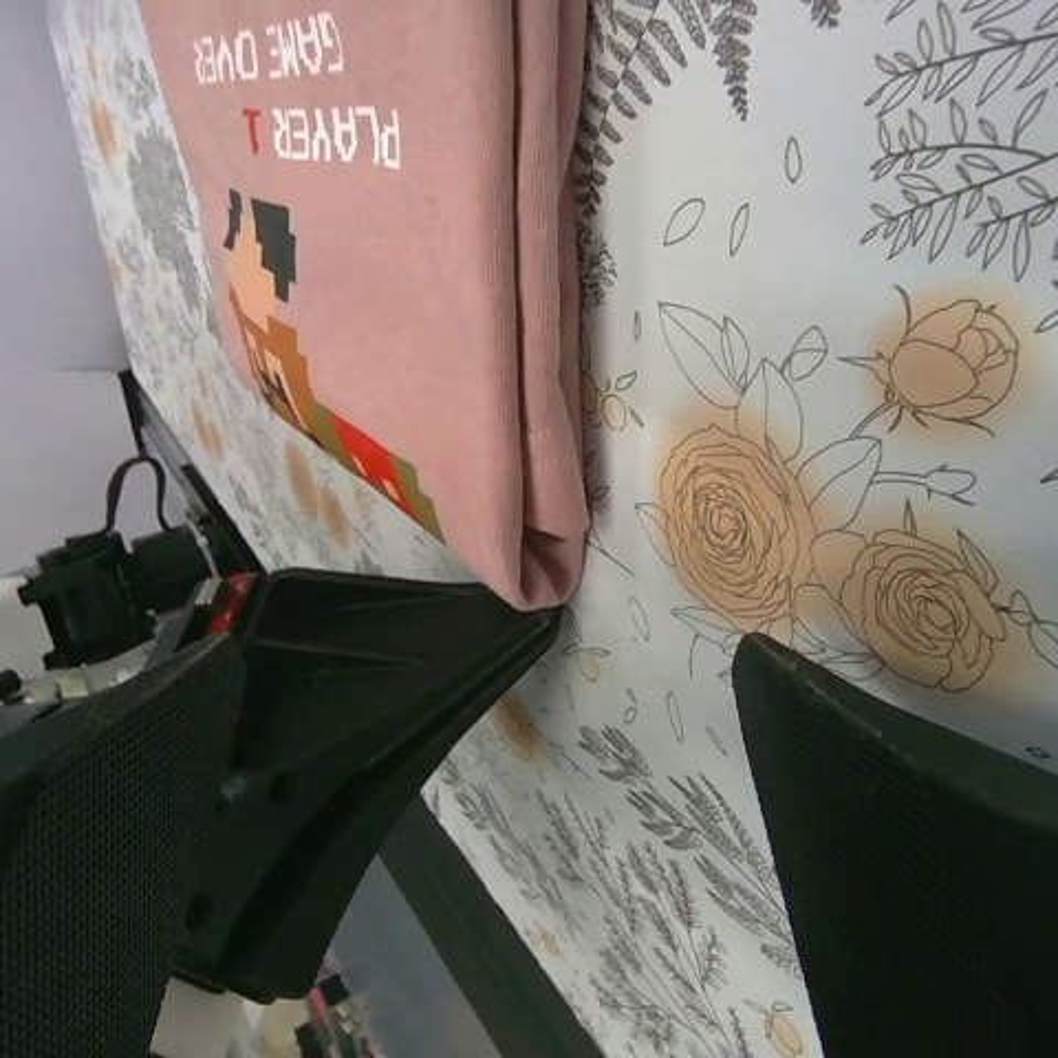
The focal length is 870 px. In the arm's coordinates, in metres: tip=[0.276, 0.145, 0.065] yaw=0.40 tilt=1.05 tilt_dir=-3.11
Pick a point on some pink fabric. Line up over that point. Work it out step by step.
Pink fabric: pixel (393, 137)
Where the gripper would land: (721, 558)
Error right in the image ≈ -0.093 m
Error up in the image ≈ 0.068 m
Image right, in the arm's axes = (cos(yaw), sin(yaw)) = (cos(0.40), sin(0.40)) = (0.921, 0.389)
Image up, in the arm's axes = (-sin(yaw), cos(yaw)) = (-0.389, 0.921)
Move = error right · image right + error up · image up = -0.093 · (0.921, 0.389) + 0.068 · (-0.389, 0.921) = (-0.112, 0.026) m
Target = tip + move = (0.276, 0.145) + (-0.112, 0.026) = (0.164, 0.171) m
Length of the move = √((-0.112)² + 0.026²) = 0.115 m
Lined up to begin with (within 0.02 m)? 0.115 ≥ 0.02, so no
